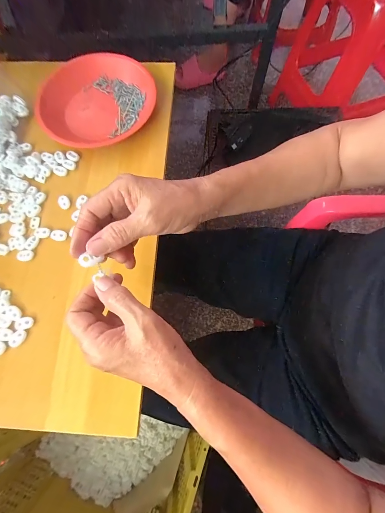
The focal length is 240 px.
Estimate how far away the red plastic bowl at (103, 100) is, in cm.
41.4
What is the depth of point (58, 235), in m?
0.352
